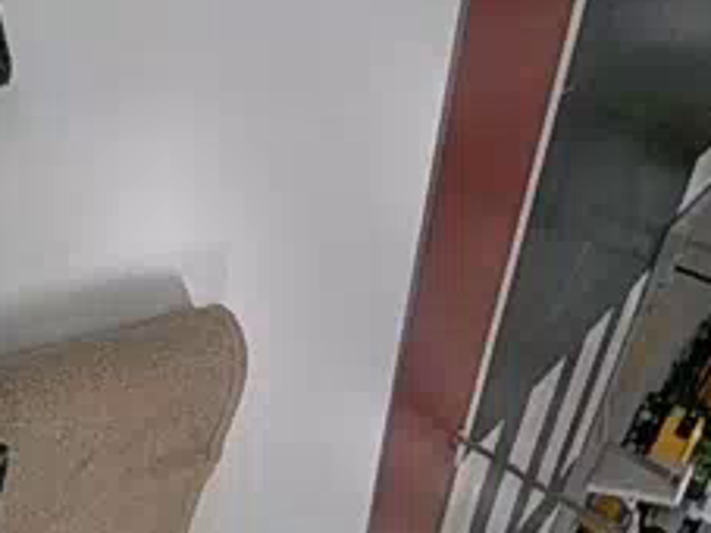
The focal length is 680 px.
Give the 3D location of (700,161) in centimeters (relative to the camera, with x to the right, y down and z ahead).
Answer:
(289.4, -89.1, 606.2)

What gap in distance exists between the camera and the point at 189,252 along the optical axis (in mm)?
326

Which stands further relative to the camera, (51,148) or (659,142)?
(659,142)

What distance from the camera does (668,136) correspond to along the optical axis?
15.487 feet

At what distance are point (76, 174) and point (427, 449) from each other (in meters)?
3.23

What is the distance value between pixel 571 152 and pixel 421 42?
3.03 metres

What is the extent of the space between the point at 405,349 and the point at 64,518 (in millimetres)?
2393

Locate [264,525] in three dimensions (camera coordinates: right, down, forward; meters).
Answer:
(-0.069, 0.194, 0.503)

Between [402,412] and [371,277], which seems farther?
[402,412]

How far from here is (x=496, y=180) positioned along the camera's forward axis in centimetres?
271.3

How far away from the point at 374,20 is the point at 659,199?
5363mm

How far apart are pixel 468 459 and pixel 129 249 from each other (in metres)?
3.85

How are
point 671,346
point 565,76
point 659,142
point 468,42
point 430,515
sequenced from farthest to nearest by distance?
point 671,346, point 659,142, point 430,515, point 565,76, point 468,42

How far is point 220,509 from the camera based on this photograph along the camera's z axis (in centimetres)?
44.4

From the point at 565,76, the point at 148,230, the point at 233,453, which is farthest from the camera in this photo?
the point at 565,76

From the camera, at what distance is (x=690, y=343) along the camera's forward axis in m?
9.37

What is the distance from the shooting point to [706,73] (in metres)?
4.93

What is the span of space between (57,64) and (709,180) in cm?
753.6

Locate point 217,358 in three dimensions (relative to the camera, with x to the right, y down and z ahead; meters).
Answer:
(-0.070, 0.047, 0.336)

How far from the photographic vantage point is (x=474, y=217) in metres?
2.69

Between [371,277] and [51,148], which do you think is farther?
[371,277]

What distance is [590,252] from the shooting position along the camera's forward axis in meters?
4.26

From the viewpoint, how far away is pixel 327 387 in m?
0.49
